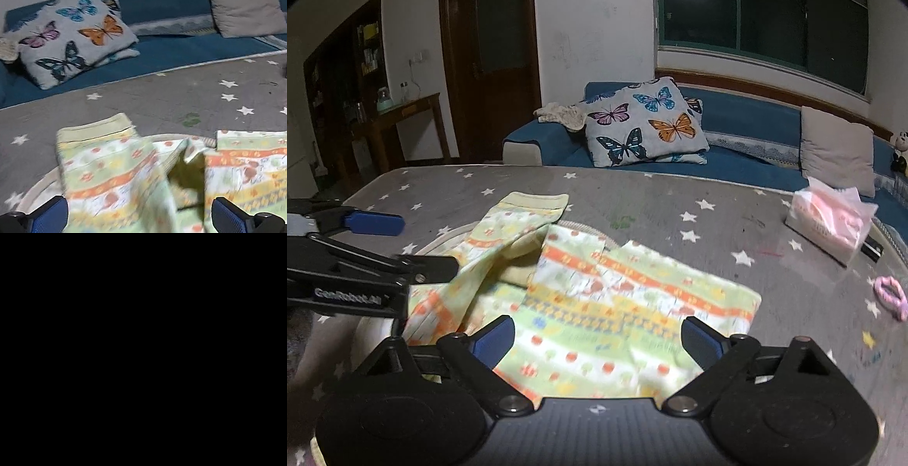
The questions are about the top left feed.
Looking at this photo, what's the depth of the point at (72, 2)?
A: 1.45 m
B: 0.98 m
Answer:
A
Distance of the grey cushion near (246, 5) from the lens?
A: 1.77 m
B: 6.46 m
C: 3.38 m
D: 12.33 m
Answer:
A
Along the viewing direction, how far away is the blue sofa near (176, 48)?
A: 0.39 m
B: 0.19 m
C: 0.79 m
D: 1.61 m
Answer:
D
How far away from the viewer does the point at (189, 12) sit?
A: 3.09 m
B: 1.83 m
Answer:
B
